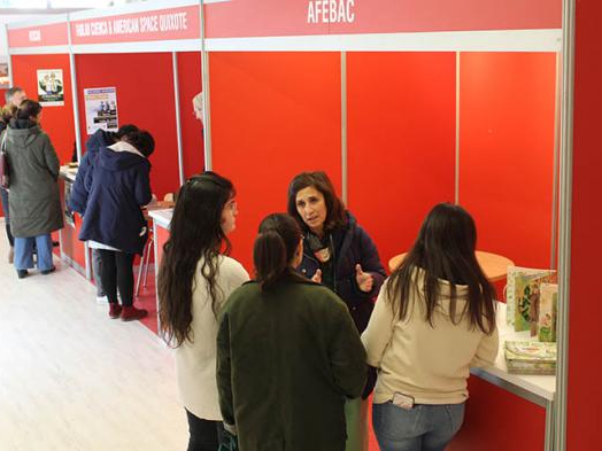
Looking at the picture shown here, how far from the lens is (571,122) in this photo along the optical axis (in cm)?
241

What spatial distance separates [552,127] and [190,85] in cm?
361

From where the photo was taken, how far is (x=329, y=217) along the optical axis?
11.7 ft

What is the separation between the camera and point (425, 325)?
2.65 metres

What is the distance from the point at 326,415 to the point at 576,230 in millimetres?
899

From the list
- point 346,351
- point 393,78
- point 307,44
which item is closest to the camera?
point 346,351

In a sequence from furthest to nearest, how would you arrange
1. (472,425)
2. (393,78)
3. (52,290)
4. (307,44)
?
(52,290)
(393,78)
(307,44)
(472,425)

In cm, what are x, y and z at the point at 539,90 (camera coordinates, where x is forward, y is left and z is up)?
(482, -129, 74)

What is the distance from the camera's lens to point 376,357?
277cm

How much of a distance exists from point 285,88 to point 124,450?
203 cm

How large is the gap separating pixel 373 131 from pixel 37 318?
119 inches

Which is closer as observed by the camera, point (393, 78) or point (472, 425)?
point (472, 425)

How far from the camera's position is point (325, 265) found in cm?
356

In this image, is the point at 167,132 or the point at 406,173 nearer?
the point at 406,173

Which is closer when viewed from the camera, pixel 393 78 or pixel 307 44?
pixel 307 44

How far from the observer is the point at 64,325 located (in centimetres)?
625

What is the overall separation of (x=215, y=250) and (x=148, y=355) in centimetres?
294

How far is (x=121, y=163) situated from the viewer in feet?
19.2

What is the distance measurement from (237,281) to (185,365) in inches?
14.4

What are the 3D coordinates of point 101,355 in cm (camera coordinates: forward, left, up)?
(564, 125, -82)

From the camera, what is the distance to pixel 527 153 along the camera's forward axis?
4.95 meters

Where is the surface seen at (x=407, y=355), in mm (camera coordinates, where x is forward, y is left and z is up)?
(2708, -323, -395)

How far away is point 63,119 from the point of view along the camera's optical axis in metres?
8.66
